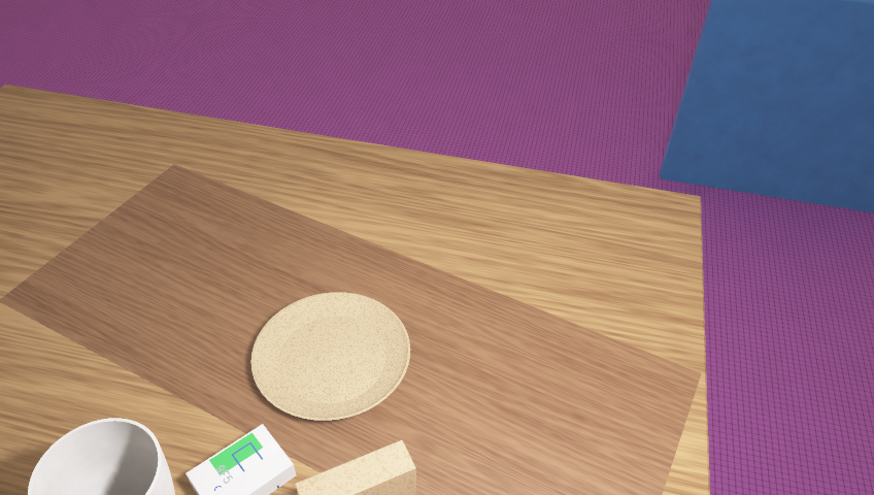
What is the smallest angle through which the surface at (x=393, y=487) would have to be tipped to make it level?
90°

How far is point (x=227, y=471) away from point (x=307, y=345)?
6 inches

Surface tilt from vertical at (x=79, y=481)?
7°

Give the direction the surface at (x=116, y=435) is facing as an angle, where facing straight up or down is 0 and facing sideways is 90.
87°

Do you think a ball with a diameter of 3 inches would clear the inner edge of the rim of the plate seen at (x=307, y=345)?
yes

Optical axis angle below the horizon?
45°

